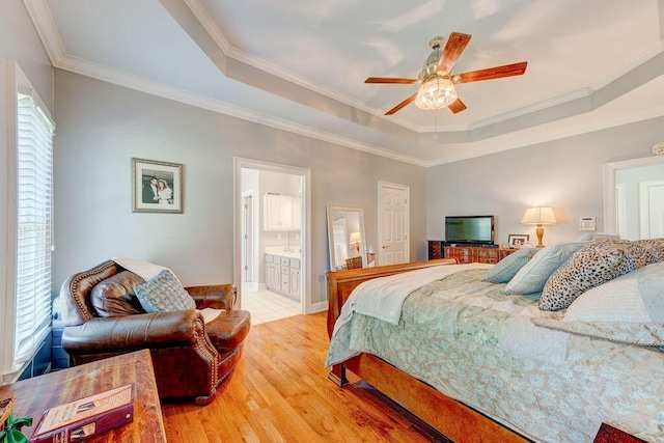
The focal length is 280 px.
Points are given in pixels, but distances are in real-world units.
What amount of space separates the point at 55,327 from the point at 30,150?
4.46 feet

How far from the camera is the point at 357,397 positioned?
198cm

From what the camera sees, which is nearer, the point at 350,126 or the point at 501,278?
the point at 501,278

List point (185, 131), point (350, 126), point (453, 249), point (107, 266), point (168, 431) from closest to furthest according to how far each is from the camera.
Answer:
point (168, 431) < point (107, 266) < point (185, 131) < point (350, 126) < point (453, 249)

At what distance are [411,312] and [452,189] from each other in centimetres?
435

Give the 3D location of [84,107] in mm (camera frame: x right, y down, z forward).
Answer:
(-2179, -1005, 2424)

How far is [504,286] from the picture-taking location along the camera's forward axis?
187 cm

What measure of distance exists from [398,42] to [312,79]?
1.04 m

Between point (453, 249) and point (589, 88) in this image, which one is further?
point (453, 249)

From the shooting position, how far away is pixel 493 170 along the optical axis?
15.8 ft

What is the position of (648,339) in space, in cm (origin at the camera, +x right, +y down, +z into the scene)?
(105, 39, 91)

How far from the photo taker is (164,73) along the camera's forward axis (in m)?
2.56

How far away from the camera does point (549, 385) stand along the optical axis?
1.04m

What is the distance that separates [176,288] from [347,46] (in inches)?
102

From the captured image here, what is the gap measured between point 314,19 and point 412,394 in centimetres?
278

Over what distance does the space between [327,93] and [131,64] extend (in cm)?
197

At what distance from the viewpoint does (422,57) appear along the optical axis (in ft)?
8.93

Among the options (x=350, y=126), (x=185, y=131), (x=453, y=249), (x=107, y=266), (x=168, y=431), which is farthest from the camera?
(x=453, y=249)

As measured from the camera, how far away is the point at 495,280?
195 cm

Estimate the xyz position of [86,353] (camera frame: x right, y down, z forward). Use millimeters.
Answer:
(-1549, 832, 1738)

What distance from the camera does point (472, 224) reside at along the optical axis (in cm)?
493

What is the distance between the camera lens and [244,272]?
584 cm

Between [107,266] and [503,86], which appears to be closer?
[107,266]
